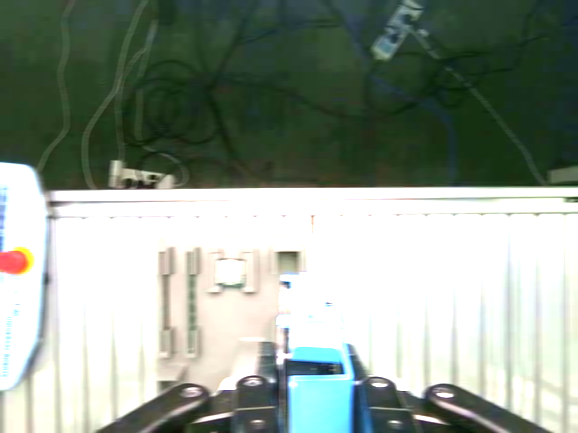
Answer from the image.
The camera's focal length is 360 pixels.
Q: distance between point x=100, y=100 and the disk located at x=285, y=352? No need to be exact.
58 inches
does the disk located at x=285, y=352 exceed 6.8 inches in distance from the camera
no
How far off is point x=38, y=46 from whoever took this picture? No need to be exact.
52 inches
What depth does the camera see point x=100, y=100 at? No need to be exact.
52 inches
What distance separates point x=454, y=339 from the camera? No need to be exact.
20 inches
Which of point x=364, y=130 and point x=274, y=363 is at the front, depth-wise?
point x=274, y=363
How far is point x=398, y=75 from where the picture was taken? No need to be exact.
53 inches
